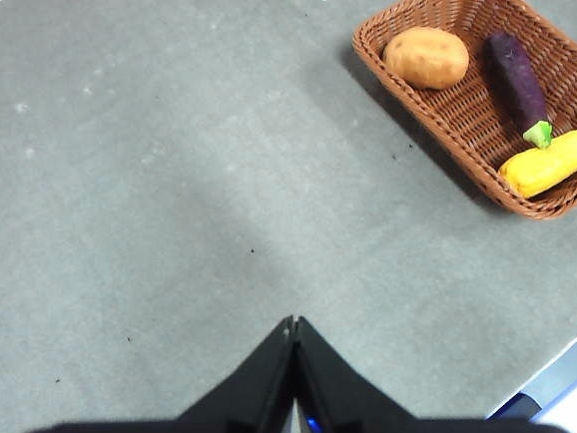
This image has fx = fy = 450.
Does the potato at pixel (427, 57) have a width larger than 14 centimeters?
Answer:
No
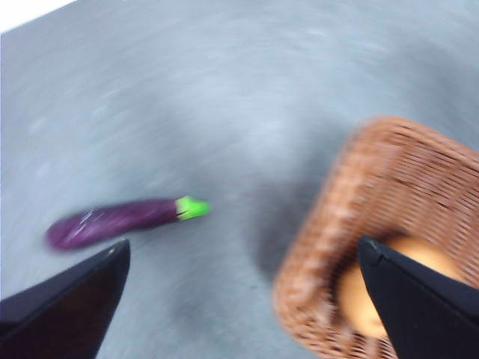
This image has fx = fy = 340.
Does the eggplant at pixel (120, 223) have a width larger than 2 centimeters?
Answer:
Yes
